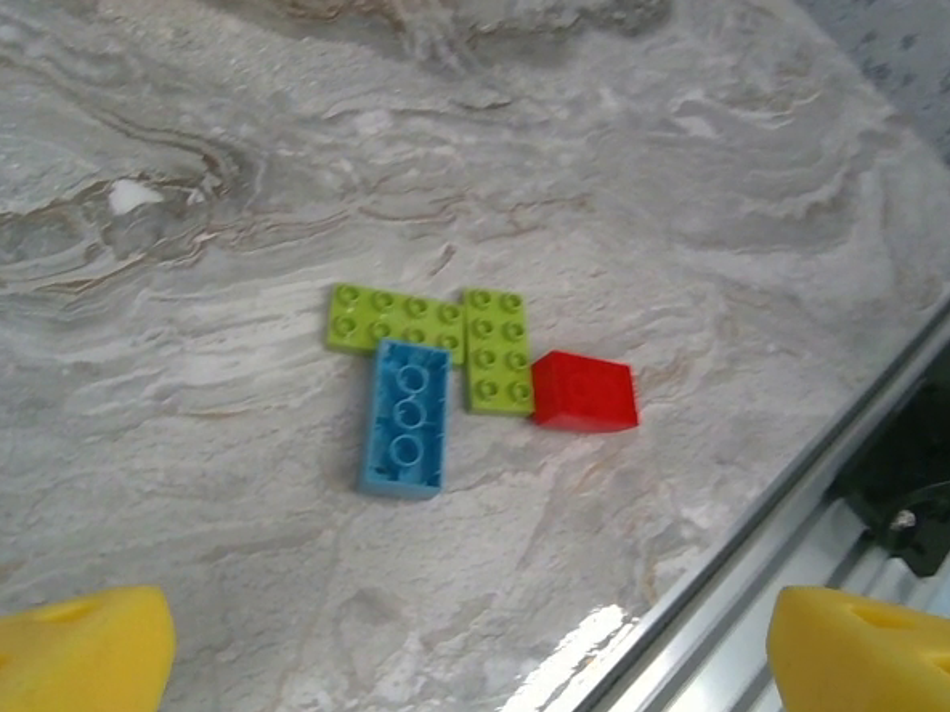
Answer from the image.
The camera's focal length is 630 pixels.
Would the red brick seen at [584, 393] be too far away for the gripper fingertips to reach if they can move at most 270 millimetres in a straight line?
no

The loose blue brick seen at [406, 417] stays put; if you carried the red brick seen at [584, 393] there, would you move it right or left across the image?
left

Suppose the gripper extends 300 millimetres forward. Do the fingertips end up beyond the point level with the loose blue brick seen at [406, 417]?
yes

